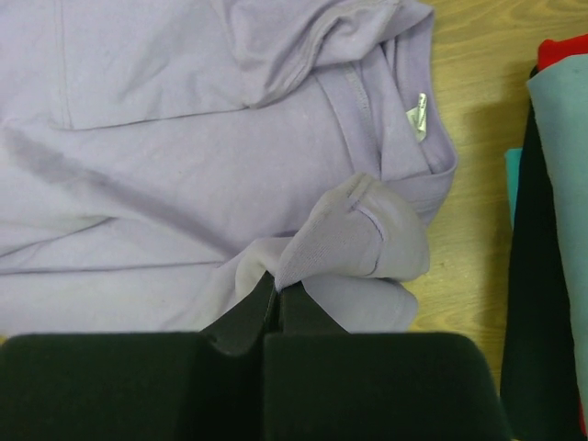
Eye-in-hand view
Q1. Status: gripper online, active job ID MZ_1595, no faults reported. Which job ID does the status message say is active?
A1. The active job ID is MZ_1595.

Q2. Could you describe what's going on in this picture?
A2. A dark gripper is at a bunched part of a pale purple garment lying on a wooden surface. To the right is a stack of other folded-looking fabric in black, red and a soft grey-green.

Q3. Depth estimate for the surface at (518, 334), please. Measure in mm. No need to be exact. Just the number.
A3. 237

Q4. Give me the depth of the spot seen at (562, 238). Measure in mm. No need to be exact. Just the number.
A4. 185

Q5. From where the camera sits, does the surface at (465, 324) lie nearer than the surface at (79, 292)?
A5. yes

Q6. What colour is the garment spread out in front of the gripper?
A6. Lavender

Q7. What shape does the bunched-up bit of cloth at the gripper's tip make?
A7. It makes a rounded, puffy fold that sticks up from the rest of the cloth.

